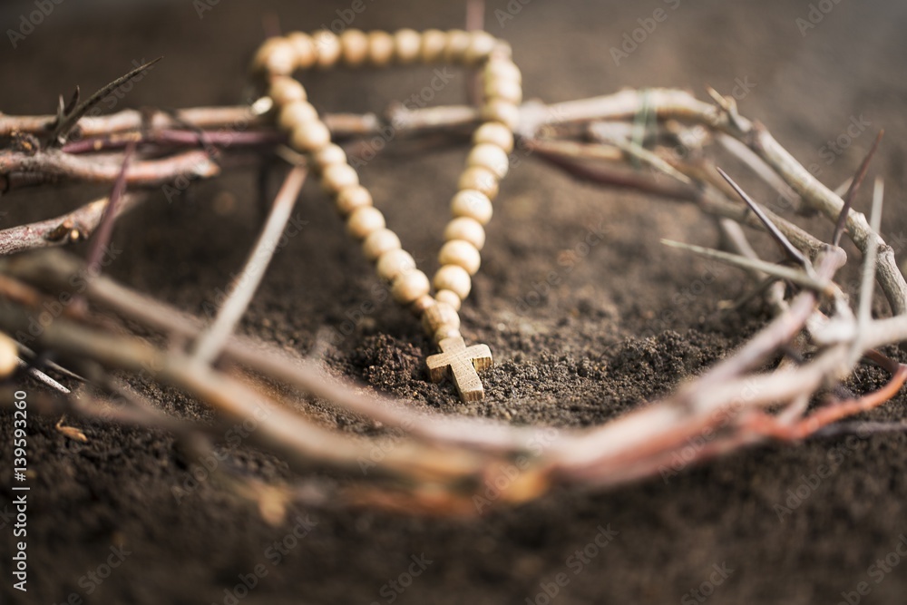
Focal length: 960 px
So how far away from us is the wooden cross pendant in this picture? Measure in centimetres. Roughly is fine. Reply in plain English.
Along the camera's viewing axis, the wooden cross pendant is 24 cm out.
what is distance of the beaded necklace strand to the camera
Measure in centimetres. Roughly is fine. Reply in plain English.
The camera depth at the beaded necklace strand is 27 cm.
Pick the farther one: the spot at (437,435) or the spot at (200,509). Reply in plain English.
In terms of distance to the camera, between the spot at (437,435) and the spot at (200,509) the larger belongs to the spot at (200,509).
